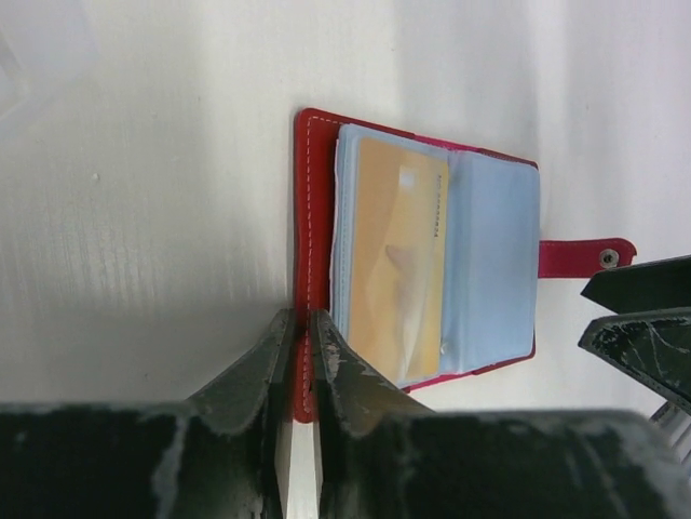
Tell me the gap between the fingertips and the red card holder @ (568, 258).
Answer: 16.4cm
